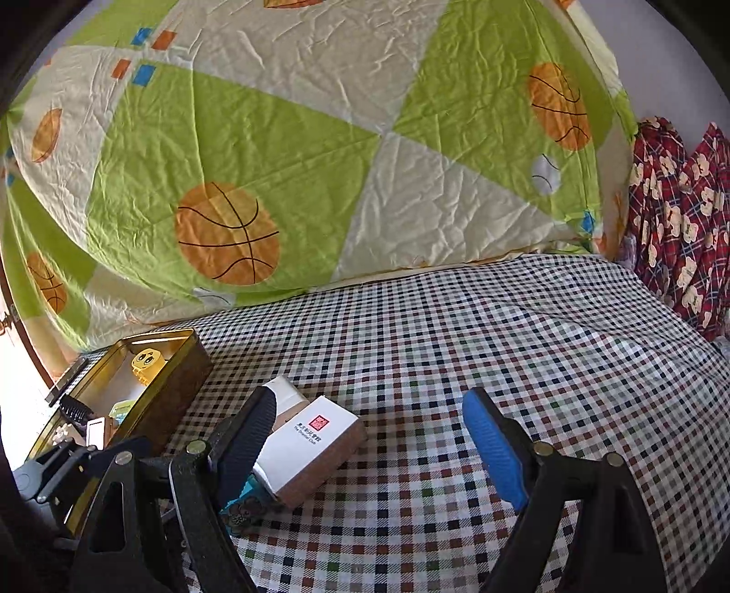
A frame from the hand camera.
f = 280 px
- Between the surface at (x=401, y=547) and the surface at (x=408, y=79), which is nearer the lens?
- the surface at (x=401, y=547)
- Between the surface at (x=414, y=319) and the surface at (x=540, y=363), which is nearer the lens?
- the surface at (x=540, y=363)
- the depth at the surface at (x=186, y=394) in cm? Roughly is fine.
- 24 cm
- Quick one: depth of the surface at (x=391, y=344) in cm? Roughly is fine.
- 28 cm
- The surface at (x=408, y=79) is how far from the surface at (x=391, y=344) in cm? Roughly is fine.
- 33 cm
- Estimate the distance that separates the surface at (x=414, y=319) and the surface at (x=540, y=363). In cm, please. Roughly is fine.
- 15 cm
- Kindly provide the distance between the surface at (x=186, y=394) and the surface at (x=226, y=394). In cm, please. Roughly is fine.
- 5 cm
